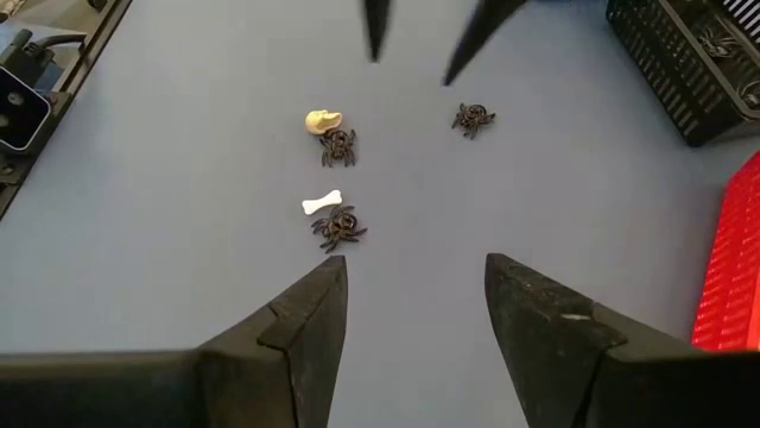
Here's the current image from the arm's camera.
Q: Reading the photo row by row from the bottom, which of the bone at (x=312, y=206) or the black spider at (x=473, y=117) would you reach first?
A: the bone
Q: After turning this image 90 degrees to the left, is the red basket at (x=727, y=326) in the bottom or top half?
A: top
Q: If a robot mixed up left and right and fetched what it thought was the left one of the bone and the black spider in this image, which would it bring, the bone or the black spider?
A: the black spider
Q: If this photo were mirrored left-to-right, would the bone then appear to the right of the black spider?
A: yes
